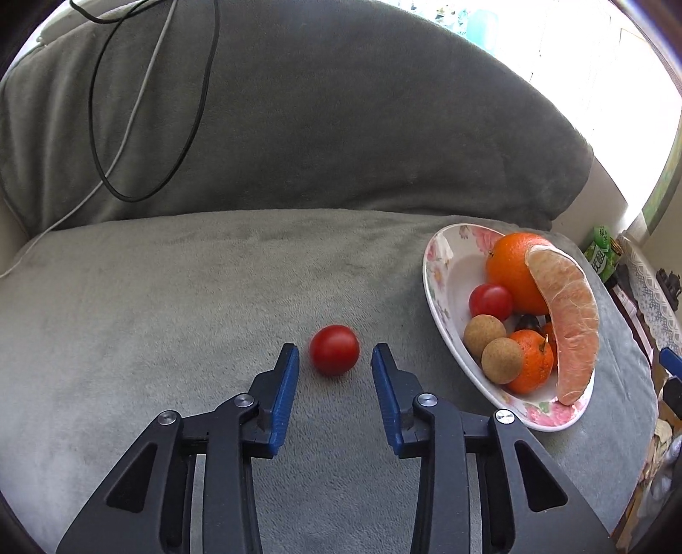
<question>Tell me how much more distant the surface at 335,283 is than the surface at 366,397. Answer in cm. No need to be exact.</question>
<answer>4 cm</answer>
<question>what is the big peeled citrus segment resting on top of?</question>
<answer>Other fruit on the plate</answer>
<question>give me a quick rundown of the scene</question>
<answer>A two-finger gripper with black and blue tips reaches over a grey fabric surface, with a small red round item between its fingers. On the right, a floral-rimmed plate holds oranges, a large peeled citrus segment, a red tomato-like item and two brown balls. Black and white cables hang at the upper left, and there's a bright window at the upper right.</answer>
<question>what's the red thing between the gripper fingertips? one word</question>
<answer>Tomato</answer>
